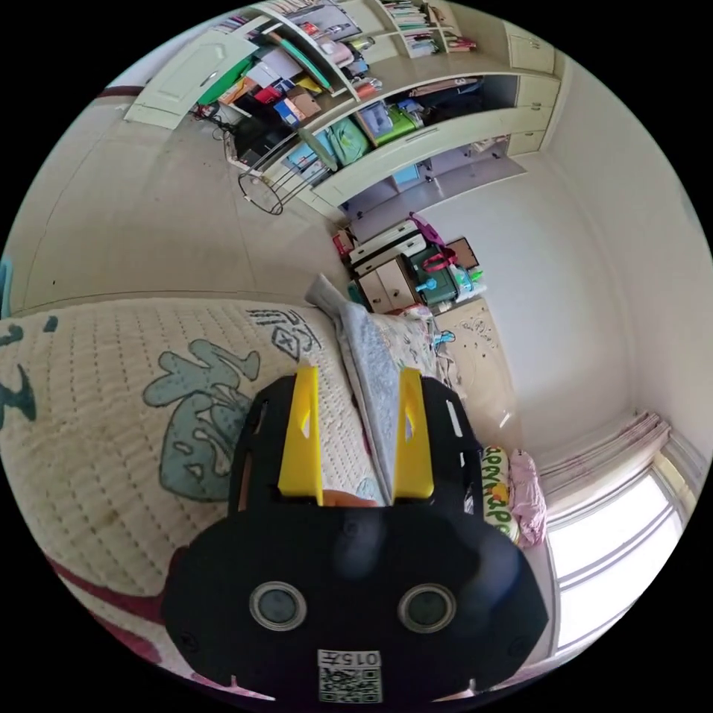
**Question:** Compute the depth of the surface at (462, 206) in camera coordinates. In m, please. No need to be exact. Leave out the unit.
**Answer:** 2.1

**Question:** From the camera's point of view, how much farther is the surface at (346, 216) than the surface at (396, 188)? In m, please. No need to be exact. Leave out the unit.
**Answer:** 0.4

**Question:** Straight-line distance, the surface at (412, 285) to the surface at (402, 204)? In m, please. No need to be exact. Leave out the unit.
**Answer:** 1.4

**Question:** i need the depth for the surface at (412, 285)
In m, please. No need to be exact. Leave out the unit.
**Answer:** 2.0

**Question:** What's the distance to the surface at (402, 204) from the camera position? In m, please. No need to be exact. Leave out the unit.
**Answer:** 2.4

**Question:** If I drew a straight line from the surface at (396, 188) to the surface at (462, 206), how long would it be? In m, please. No need to be exact. Leave out the unit.
**Answer:** 0.9

**Question:** Checking: how far is the surface at (391, 186) from my camera right now? In m, please. No need to be exact. Leave out the unit.
**Answer:** 2.4

